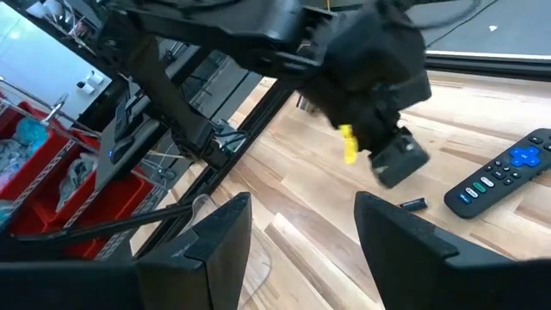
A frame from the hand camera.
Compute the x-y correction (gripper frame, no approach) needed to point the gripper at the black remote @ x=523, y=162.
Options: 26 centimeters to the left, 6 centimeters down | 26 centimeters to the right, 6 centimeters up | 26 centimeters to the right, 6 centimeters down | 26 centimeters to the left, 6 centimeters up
26 centimeters to the right, 6 centimeters down

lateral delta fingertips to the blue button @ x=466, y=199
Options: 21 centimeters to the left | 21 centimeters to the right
21 centimeters to the right

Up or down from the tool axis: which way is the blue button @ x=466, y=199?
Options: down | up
down

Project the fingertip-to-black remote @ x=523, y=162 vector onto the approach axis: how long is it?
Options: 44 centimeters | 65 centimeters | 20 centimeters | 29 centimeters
20 centimeters

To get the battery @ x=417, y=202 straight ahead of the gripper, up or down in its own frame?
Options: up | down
down

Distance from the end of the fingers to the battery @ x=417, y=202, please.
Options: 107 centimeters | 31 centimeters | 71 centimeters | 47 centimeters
31 centimeters

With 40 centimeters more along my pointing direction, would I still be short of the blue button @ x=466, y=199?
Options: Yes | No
No

